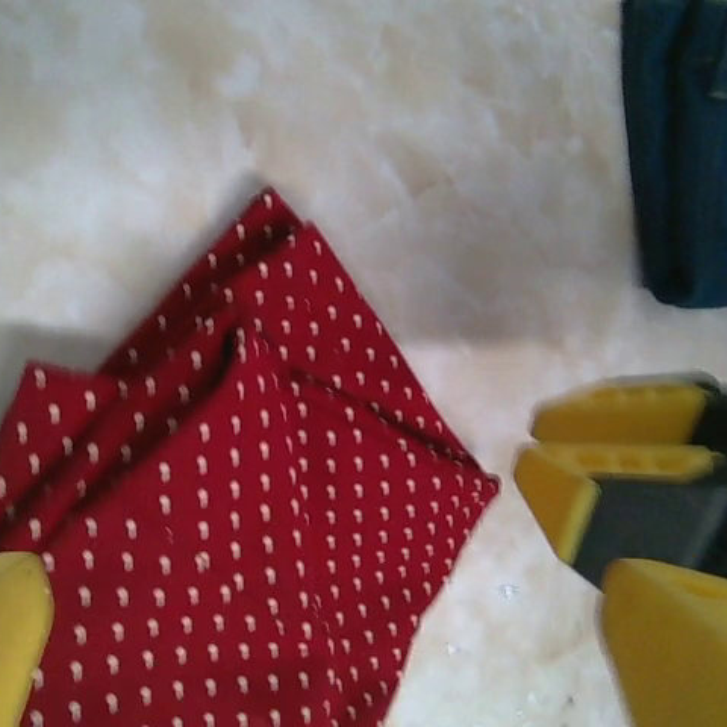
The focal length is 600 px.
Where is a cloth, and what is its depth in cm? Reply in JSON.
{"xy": [249, 500], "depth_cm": 21.5}
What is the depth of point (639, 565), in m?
0.086
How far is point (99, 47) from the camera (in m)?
0.224
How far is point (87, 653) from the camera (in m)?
0.196
